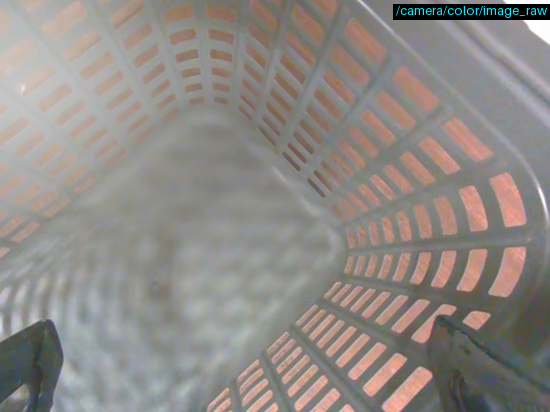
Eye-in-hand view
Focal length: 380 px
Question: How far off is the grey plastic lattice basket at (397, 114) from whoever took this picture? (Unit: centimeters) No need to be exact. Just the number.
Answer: 21

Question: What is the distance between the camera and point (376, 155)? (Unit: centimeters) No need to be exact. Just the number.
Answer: 25

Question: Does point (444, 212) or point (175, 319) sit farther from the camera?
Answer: point (175, 319)

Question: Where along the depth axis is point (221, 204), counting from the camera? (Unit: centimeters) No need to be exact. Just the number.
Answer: 39

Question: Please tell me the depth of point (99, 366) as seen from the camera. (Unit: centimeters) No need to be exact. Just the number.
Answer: 35

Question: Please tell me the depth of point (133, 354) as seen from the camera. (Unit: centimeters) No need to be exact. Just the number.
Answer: 35

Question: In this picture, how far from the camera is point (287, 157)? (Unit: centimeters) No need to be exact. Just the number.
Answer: 38

